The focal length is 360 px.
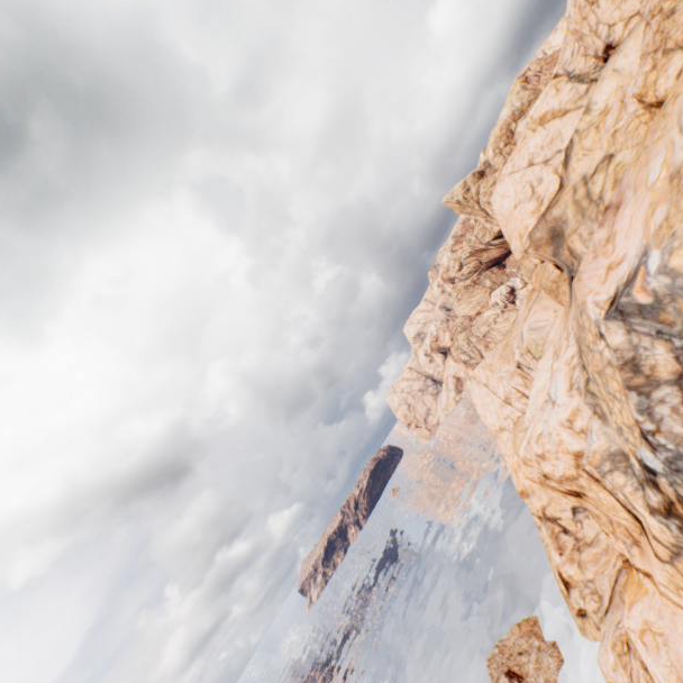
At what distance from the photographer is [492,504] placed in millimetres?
66318

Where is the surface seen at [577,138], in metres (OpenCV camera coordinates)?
(12.83, -10.99, 19.43)

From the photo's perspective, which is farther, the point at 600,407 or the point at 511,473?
the point at 511,473

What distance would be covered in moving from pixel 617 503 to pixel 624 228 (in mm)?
9615

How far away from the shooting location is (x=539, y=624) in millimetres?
38980

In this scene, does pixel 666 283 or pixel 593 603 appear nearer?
pixel 666 283

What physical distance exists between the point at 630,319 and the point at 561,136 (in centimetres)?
2739

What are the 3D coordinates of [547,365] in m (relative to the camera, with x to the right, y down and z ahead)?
(13.47, 1.55, 23.62)

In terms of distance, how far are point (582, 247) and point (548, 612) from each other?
132 ft

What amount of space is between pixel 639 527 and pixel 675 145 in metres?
11.9

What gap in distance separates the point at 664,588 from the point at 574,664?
29652 mm

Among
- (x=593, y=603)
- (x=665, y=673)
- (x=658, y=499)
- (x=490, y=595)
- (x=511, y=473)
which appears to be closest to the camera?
(x=658, y=499)

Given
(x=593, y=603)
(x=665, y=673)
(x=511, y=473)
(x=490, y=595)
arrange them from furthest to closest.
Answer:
(x=490, y=595) > (x=511, y=473) > (x=593, y=603) > (x=665, y=673)

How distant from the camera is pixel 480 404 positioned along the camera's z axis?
41878 mm

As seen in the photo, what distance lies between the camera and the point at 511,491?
62.6m

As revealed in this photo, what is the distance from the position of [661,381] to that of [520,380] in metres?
23.8

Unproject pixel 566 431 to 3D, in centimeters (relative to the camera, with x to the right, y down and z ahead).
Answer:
(842, 335, 1356)

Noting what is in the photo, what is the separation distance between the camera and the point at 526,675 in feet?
117

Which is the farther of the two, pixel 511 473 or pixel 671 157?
pixel 511 473

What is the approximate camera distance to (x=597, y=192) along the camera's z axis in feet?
57.3

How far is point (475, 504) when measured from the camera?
241 ft

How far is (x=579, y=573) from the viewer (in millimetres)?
33337

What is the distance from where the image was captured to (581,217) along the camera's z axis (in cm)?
1820
